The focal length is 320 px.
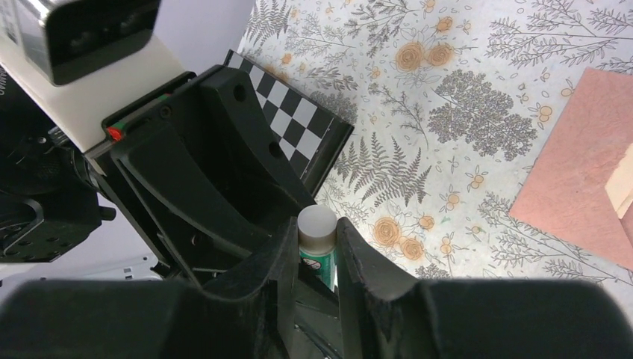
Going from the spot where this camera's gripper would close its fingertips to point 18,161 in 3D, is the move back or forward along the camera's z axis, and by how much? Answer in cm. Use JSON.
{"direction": "forward", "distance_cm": 1.9}

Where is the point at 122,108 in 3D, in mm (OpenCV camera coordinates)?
(-81, -31, 132)

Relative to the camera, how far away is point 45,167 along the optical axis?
0.613 ft

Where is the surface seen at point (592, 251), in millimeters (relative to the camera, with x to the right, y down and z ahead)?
(262, 66, 307)

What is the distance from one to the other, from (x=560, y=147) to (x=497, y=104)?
79 millimetres

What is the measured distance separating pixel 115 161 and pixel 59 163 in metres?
0.116

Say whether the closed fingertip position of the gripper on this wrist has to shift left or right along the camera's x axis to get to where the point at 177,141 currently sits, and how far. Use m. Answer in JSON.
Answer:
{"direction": "left", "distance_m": 0.055}

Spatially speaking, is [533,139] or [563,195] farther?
[533,139]

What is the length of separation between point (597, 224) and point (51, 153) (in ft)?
1.445

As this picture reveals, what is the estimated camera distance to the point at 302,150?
1.604ft

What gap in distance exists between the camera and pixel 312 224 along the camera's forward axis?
0.137 metres

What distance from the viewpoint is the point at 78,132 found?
0.396ft

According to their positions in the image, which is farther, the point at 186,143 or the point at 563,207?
the point at 563,207

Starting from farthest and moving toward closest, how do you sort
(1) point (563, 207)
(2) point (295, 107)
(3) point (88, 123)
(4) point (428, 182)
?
(2) point (295, 107)
(4) point (428, 182)
(1) point (563, 207)
(3) point (88, 123)

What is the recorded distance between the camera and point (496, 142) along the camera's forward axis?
0.364 meters

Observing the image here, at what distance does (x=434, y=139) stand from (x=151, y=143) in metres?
0.357

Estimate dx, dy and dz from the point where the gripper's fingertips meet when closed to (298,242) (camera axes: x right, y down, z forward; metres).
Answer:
(-0.006, 0.001, -0.042)

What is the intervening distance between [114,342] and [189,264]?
0.455 ft

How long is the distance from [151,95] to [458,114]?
1.154ft

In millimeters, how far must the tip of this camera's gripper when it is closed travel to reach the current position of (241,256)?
42

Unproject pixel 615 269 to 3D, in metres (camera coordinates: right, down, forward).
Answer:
(0.275, 0.080, 0.297)

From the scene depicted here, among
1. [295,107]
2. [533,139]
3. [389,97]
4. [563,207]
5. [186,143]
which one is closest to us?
[186,143]

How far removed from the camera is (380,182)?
44.9 centimetres

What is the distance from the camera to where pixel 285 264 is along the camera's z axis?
0.088 m

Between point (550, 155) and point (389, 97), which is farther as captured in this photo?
point (389, 97)

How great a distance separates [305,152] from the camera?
1.594 feet

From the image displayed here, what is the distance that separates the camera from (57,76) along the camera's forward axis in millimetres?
107
